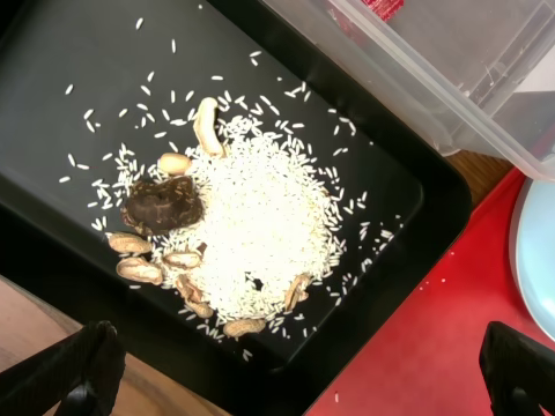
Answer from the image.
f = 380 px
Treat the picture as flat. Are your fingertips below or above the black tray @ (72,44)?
The fingertips appear below the black tray @ (72,44) in the picture.
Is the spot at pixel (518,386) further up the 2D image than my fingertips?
No.
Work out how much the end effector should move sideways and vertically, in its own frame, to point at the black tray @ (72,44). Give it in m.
It's 0.125 m left and 0.064 m up in the gripper's frame.
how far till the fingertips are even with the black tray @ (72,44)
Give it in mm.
About 151 mm along the axis.
